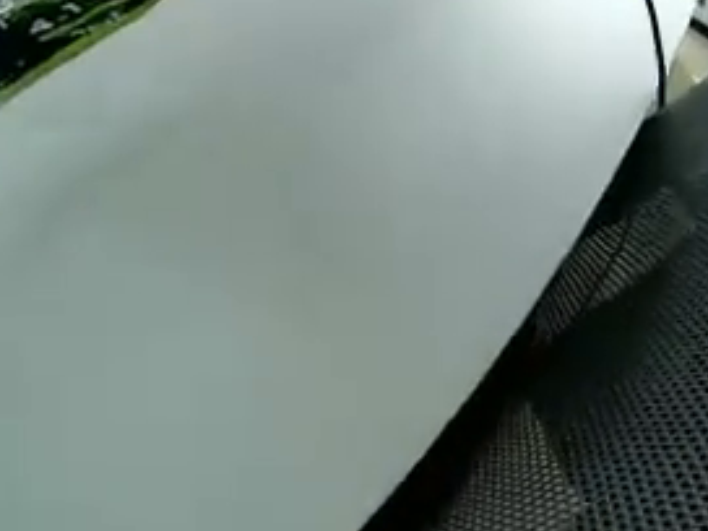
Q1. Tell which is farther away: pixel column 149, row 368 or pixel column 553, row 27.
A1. pixel column 553, row 27

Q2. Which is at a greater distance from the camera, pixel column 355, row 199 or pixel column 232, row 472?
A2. pixel column 355, row 199

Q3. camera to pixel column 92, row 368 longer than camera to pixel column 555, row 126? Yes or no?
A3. no

